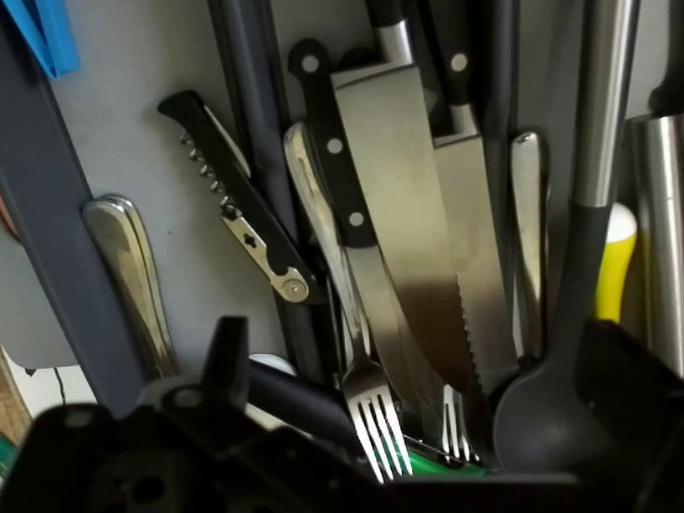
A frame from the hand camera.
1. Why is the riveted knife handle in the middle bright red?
The riveted knife handle is actually black, not red.
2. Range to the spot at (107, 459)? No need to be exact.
About 10cm.
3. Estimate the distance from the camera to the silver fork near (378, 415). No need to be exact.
About 36cm.
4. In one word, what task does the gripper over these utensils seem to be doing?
Grasping
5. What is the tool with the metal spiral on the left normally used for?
It is normally used for pulling corks out of bottles.
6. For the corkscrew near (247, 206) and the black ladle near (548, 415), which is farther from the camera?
The black ladle.
